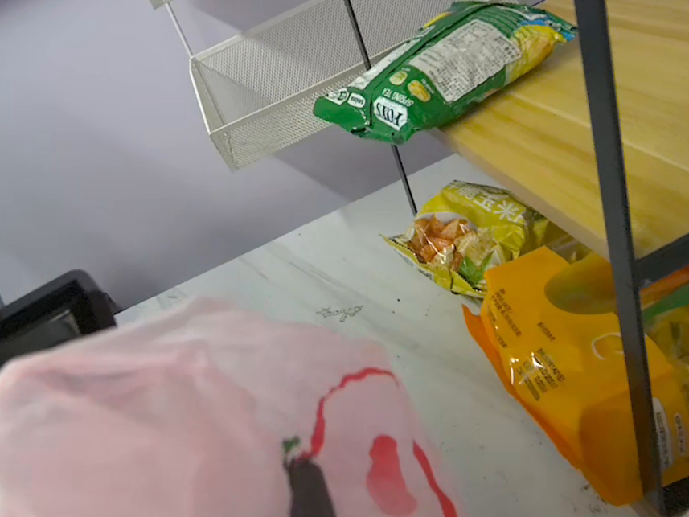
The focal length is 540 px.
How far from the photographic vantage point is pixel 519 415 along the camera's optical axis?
0.403m

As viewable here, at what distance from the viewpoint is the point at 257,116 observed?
49.3 centimetres

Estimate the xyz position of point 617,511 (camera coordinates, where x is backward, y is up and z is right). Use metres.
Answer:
(-0.343, -0.129, 0.148)

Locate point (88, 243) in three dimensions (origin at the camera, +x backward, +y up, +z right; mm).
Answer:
(-678, 20, -339)

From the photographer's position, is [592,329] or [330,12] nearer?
[592,329]

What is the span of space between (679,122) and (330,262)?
380mm

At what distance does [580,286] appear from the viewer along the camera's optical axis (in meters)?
0.367

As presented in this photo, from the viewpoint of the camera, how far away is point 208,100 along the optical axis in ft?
1.834

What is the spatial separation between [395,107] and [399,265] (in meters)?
0.230

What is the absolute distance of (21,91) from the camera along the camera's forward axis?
22.27 inches

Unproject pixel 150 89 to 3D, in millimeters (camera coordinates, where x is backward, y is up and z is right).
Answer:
(-598, 187, -231)

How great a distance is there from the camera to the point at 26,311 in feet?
0.457

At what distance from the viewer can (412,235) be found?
49.6 cm

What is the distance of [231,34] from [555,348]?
456 millimetres

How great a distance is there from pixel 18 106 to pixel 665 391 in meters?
0.643

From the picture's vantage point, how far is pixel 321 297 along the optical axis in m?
0.565

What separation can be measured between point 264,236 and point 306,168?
0.350 ft

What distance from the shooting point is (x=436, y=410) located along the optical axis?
16.77 inches

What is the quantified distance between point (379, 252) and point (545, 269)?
0.227 meters
